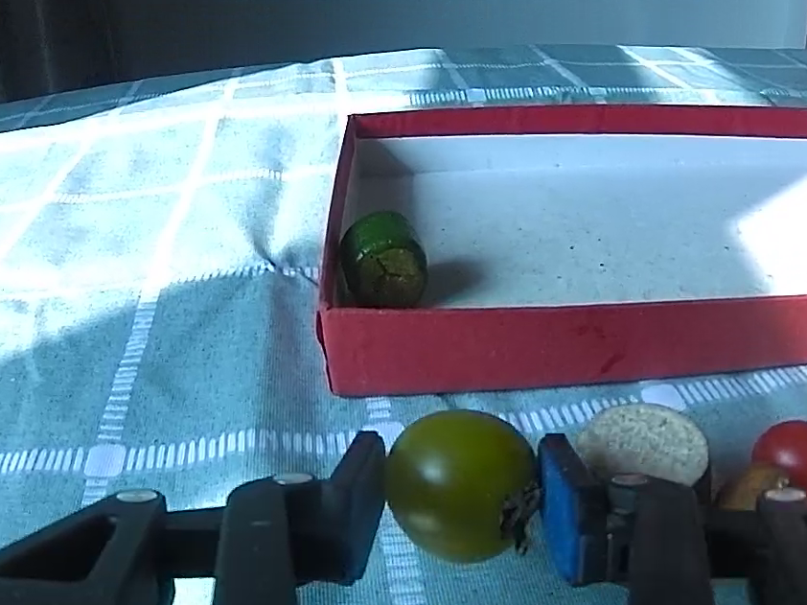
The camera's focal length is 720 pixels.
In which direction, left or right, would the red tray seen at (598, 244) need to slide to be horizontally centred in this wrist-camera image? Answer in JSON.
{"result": "left"}
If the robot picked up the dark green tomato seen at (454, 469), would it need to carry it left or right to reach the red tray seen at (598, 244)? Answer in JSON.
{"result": "right"}
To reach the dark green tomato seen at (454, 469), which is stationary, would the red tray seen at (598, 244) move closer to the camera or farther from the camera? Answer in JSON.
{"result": "closer"}
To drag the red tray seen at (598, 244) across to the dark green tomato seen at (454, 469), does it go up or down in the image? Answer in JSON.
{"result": "down"}
